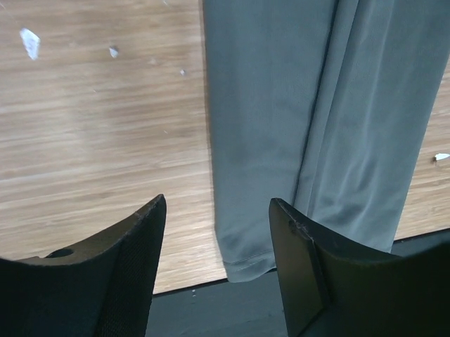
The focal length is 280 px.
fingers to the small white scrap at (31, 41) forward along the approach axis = 0.084 m
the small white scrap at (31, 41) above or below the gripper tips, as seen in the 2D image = above
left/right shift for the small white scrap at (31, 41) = 0.112 m to the left
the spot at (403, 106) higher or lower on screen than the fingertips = higher
